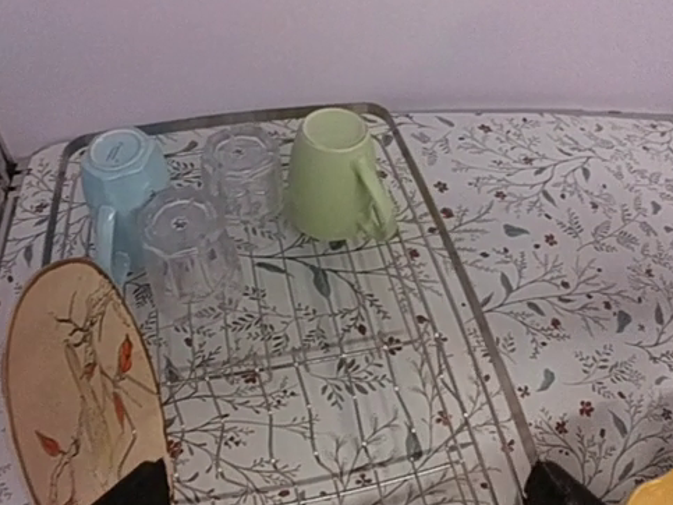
What's the camera's distance to point (616, 278)?
Answer:
48.4 centimetres
How far back from the lens is point (194, 260)?
Answer:
33.3 centimetres
depth check: point (524, 216) vs point (114, 0), which is farther
Answer:
Point (524, 216)
